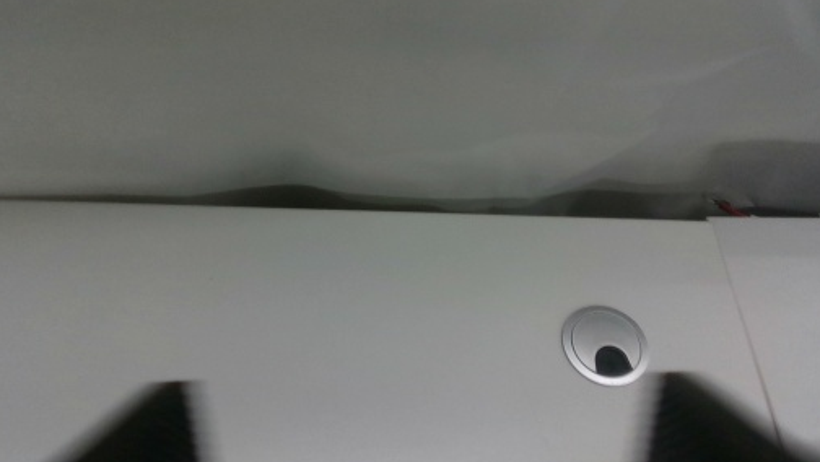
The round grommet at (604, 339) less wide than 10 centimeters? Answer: yes
